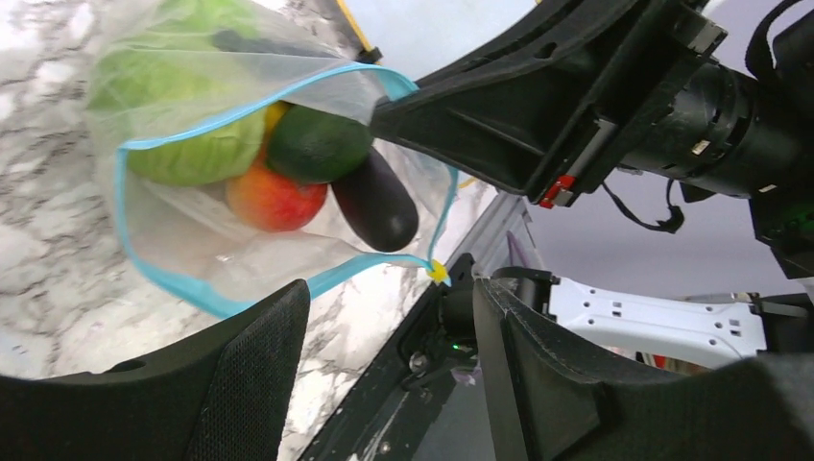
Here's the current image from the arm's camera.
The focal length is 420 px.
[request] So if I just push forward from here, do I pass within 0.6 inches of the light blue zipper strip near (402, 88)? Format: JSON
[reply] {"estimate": false}
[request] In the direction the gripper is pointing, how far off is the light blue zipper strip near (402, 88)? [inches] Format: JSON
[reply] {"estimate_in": 3.5}
